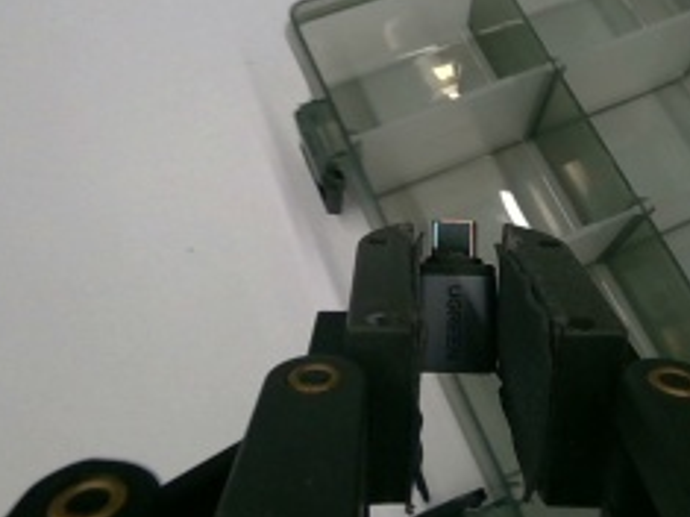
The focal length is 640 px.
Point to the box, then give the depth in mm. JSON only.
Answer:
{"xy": [682, 154], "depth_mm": 208}

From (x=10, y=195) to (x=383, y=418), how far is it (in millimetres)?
193

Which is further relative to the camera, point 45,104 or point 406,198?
point 45,104

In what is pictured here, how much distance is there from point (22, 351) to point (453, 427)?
0.133 meters

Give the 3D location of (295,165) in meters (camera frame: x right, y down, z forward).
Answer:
(-0.017, -0.032, 0.218)

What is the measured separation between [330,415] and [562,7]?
0.710ft

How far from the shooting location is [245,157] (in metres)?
0.221

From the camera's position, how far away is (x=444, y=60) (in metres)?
0.224

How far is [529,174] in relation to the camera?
0.208 metres

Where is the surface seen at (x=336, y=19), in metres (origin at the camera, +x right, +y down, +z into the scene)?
(-0.003, -0.074, 0.196)

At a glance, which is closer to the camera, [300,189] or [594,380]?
[594,380]

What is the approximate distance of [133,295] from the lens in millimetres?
208

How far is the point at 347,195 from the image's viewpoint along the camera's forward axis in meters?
0.212

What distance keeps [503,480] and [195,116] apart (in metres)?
0.158

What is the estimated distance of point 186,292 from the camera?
207mm

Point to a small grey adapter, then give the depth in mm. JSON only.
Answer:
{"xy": [456, 304], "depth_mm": 92}

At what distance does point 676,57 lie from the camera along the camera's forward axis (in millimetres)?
198

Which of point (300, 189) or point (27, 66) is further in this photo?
point (27, 66)

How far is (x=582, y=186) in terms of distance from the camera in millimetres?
188
